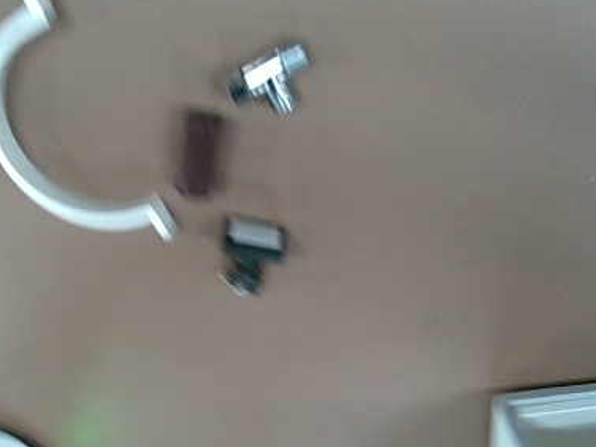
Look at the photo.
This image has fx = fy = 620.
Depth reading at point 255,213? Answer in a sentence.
I'd estimate 499 millimetres.
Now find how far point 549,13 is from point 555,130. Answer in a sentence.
The distance is about 84 millimetres.
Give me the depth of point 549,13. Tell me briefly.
Roughly 438 millimetres.
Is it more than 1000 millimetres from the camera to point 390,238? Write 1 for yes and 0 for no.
0
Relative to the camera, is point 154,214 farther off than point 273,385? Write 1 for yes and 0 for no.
0
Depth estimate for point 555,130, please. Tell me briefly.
Maybe 475 millimetres.
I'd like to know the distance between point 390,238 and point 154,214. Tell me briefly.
Estimated: 192 millimetres.
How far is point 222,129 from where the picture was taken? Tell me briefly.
Roughly 452 millimetres.
